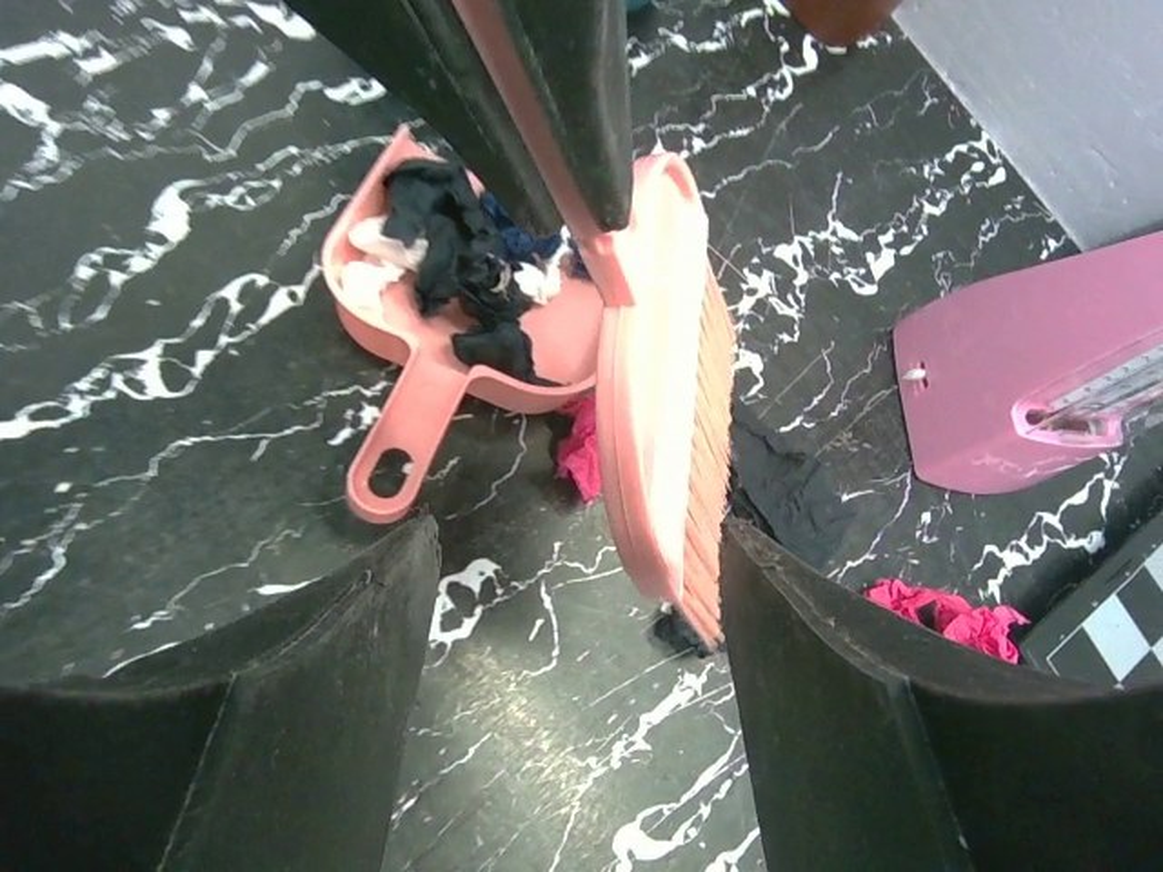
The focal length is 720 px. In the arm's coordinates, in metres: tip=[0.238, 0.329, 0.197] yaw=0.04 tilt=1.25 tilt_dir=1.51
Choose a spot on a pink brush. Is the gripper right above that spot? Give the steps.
Pink brush: at (664, 400)
Going straight down, the gripper lands at: (455, 630)
Gap right in the image: about 0.023 m
Gap up in the image: about 0.036 m
Image right, in the arm's axes = (cos(yaw), sin(yaw)) = (cos(0.04), sin(0.04)) = (0.999, 0.040)
Image up, in the arm's axes = (-sin(yaw), cos(yaw)) = (-0.040, 0.999)
Move = gap right * image right + gap up * image up = 0.023 * (0.999, 0.040) + 0.036 * (-0.040, 0.999) = (0.022, 0.037) m
Goal = tip + move = (0.238, 0.329) + (0.022, 0.037) = (0.260, 0.366) m
Distance to move = sqrt(0.022^2 + 0.037^2) = 0.043 m
Lined up (within 0.02 m)? 0.043 >= 0.02, so no
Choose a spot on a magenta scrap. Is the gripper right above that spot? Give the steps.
Magenta scrap: at (582, 453)
Going straight down, the gripper lands at: (455, 630)
Gap right in the image: about 0.049 m
Gap up in the image: about 0.078 m
Image right, in the arm's axes = (cos(yaw), sin(yaw)) = (cos(0.04), sin(0.04)) = (0.999, 0.040)
Image up, in the arm's axes = (-sin(yaw), cos(yaw)) = (-0.040, 0.999)
Move = gap right * image right + gap up * image up = 0.049 * (0.999, 0.040) + 0.078 * (-0.040, 0.999) = (0.046, 0.080) m
Goal = tip + move = (0.238, 0.329) + (0.046, 0.080) = (0.284, 0.409) m
Distance to move = sqrt(0.046^2 + 0.080^2) = 0.092 m
Lined up (within 0.02 m)? 0.092 >= 0.02, so no
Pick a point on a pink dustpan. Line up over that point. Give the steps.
Pink dustpan: at (409, 418)
Going straight down, the gripper lands at: (455, 630)
Gap right in the image: about -0.030 m
Gap up in the image: about 0.078 m
Image right, in the arm's axes = (cos(yaw), sin(yaw)) = (cos(0.04), sin(0.04)) = (0.999, 0.040)
Image up, in the arm's axes = (-sin(yaw), cos(yaw)) = (-0.040, 0.999)
Move = gap right * image right + gap up * image up = -0.030 * (0.999, 0.040) + 0.078 * (-0.040, 0.999) = (-0.033, 0.077) m
Goal = tip + move = (0.238, 0.329) + (-0.033, 0.077) = (0.205, 0.406) m
Distance to move = sqrt((-0.033)^2 + 0.077^2) = 0.084 m
Lined up already (within 0.02 m)? 0.084 >= 0.02, so no
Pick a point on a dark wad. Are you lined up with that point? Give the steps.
Dark wad: at (791, 493)
Going straight down, the gripper lands at: (455, 630)
Gap right in the image: about 0.166 m
Gap up in the image: about 0.074 m
Image right, in the arm's axes = (cos(yaw), sin(yaw)) = (cos(0.04), sin(0.04)) = (0.999, 0.040)
Image up, in the arm's axes = (-sin(yaw), cos(yaw)) = (-0.040, 0.999)
Move = gap right * image right + gap up * image up = 0.166 * (0.999, 0.040) + 0.074 * (-0.040, 0.999) = (0.163, 0.081) m
Goal = tip + move = (0.238, 0.329) + (0.163, 0.081) = (0.401, 0.410) m
Distance to move = sqrt(0.163^2 + 0.081^2) = 0.182 m
Lined up (within 0.02 m)? 0.182 >= 0.02, so no
